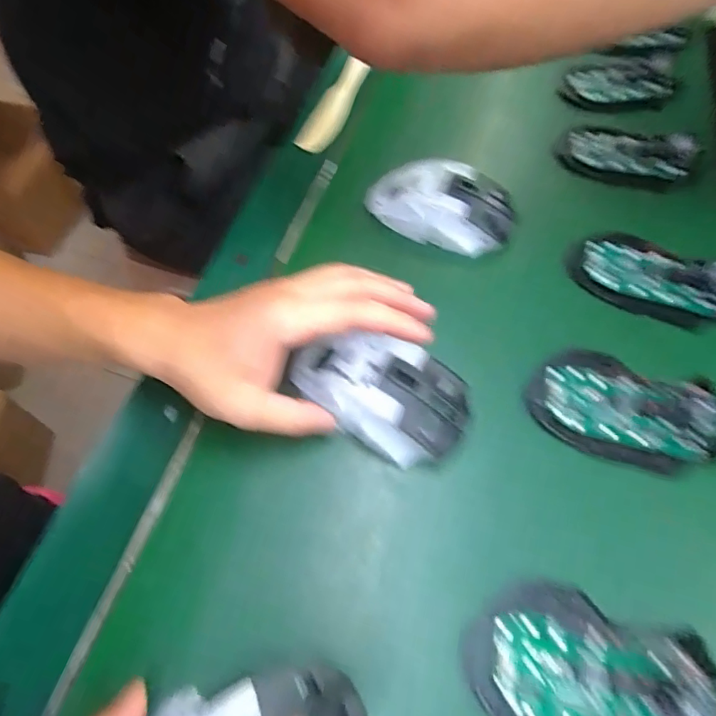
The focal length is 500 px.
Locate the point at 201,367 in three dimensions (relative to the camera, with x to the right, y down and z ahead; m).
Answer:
(-0.084, 0.005, 0.261)

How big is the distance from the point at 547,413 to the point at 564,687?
0.146m

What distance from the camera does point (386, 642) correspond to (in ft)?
0.881

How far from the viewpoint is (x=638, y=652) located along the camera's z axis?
0.874 ft

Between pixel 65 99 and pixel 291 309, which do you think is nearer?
pixel 291 309

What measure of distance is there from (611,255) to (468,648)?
294mm

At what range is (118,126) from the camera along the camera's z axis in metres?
0.536

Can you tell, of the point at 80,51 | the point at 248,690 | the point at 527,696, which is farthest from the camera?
the point at 80,51

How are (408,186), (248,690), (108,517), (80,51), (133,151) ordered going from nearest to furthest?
(248,690) < (108,517) < (408,186) < (80,51) < (133,151)

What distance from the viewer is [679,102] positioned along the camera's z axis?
1.614 ft

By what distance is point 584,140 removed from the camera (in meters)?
0.461

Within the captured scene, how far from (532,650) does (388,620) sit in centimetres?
7.2

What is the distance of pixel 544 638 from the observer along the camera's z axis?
10.56 inches

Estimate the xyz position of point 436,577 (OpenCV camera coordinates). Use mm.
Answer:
(42, 119, 284)

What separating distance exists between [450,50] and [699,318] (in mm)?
256

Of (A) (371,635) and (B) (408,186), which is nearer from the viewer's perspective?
(A) (371,635)

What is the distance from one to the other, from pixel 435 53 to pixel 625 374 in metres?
0.233

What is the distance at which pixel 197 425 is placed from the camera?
0.317 metres

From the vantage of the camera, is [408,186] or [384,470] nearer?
[384,470]

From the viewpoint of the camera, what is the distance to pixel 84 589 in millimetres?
275

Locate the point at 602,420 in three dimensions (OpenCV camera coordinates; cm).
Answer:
(15.1, 3.9, 33.0)

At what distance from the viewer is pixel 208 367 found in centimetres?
26.0

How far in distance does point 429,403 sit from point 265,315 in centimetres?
11.2
